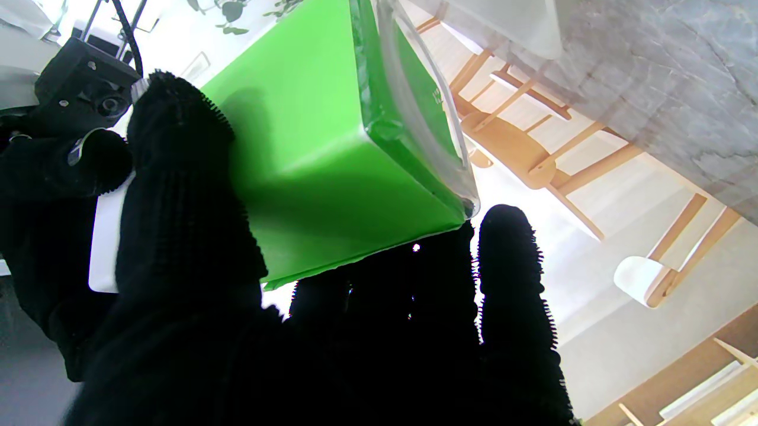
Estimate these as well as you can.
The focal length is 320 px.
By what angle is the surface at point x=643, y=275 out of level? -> 75°
